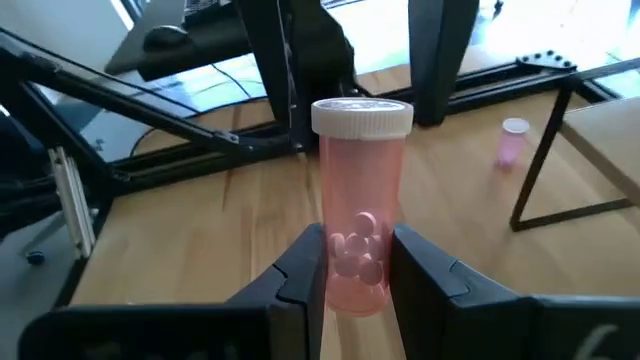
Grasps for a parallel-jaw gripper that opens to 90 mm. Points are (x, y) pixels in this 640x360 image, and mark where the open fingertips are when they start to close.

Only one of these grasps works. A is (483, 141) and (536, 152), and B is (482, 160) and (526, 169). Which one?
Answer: A

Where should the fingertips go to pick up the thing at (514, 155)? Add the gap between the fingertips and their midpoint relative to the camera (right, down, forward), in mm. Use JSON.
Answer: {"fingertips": [[489, 141], [531, 149]], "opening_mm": 47, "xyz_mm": [222, -42, 390]}

